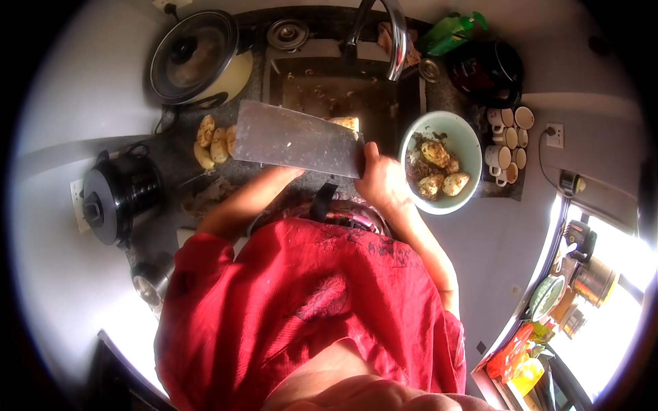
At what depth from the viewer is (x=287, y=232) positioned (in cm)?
26.3

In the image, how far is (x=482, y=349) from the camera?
2.350 ft

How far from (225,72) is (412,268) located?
0.593 metres

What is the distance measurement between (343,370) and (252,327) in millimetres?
93

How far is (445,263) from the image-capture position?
0.359 meters

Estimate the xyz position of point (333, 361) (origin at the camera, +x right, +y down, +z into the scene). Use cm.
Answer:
(0.0, 13.8, 15.5)

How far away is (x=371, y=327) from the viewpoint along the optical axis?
196 mm

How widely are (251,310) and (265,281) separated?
37 mm

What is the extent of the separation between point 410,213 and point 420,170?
0.303 meters

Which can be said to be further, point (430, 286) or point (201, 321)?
point (430, 286)

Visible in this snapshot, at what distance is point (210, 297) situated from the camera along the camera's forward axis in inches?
6.13

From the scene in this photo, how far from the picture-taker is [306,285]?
21.8cm

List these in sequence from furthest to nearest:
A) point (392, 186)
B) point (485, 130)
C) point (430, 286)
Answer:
1. point (485, 130)
2. point (392, 186)
3. point (430, 286)

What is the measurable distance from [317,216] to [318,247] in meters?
0.095

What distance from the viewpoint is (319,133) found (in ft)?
1.019

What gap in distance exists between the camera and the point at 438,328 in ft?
0.759

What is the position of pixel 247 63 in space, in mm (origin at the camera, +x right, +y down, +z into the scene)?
(-228, -386, 423)

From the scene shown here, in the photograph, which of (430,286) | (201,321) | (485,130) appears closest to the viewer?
(201,321)

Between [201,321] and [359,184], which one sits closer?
[201,321]

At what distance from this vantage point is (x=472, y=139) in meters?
0.491

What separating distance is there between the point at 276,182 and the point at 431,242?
0.296m

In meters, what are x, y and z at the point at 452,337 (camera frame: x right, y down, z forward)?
(0.180, 0.194, 0.237)
